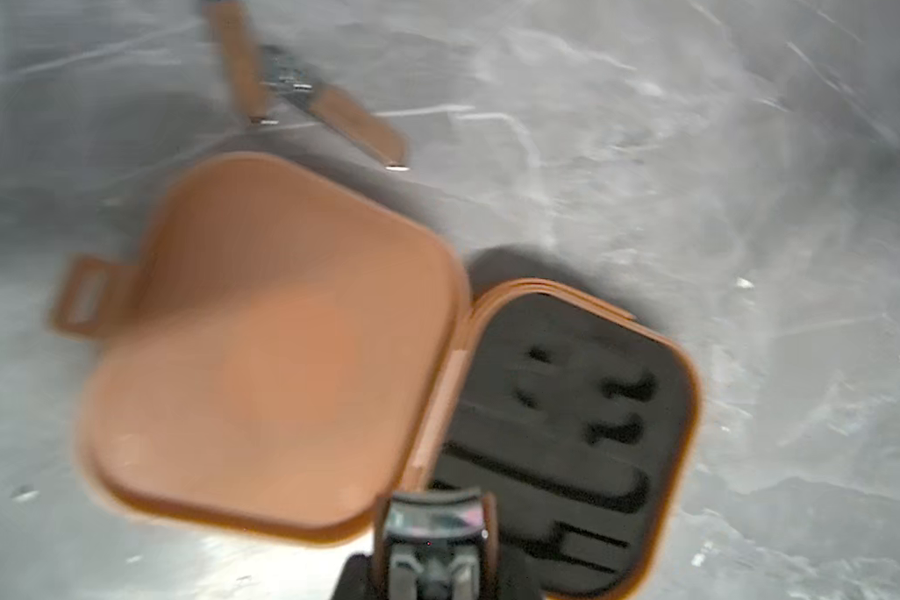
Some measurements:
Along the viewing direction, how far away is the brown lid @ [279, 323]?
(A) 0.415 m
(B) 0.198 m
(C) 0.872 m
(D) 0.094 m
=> B
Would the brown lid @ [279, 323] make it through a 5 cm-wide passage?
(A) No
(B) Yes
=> A
